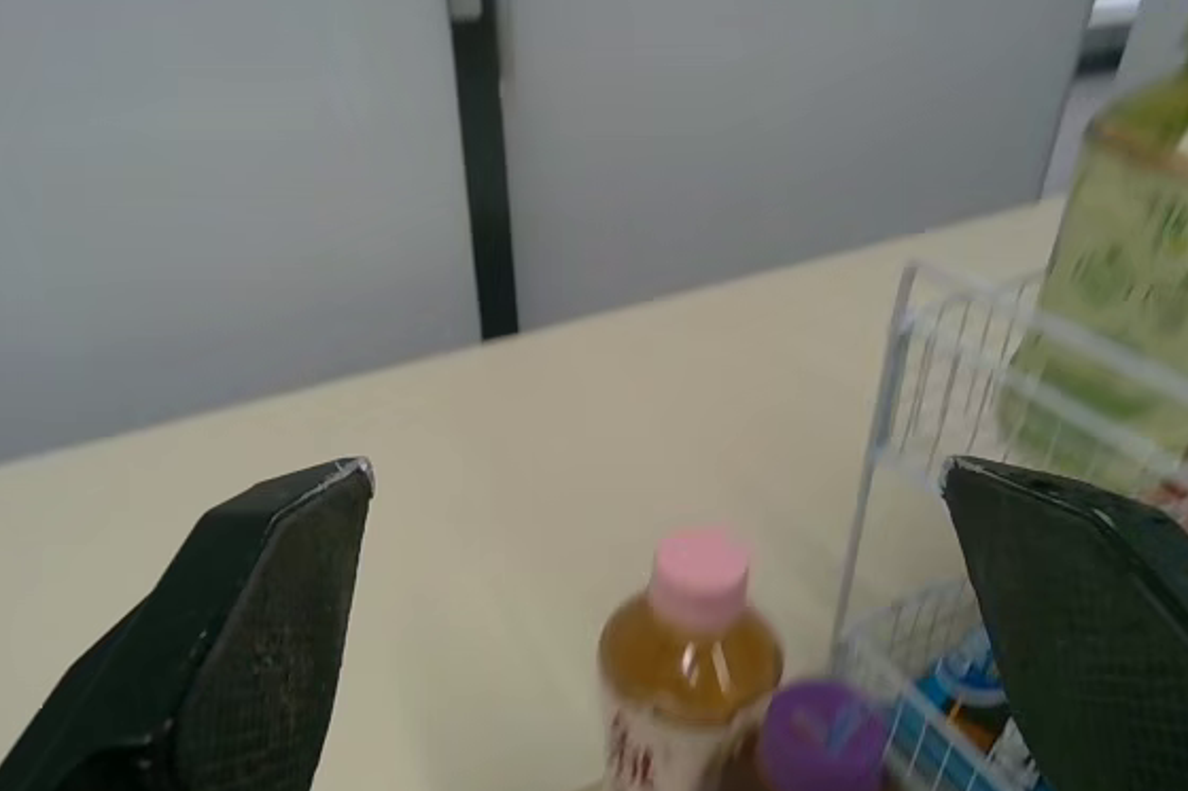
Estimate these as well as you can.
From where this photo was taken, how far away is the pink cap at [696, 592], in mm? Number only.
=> 247
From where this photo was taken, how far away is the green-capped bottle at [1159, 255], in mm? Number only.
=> 235
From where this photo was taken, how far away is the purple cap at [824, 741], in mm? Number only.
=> 202
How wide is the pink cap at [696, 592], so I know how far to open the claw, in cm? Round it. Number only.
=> 3
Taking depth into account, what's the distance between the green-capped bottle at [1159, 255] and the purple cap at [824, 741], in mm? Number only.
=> 165
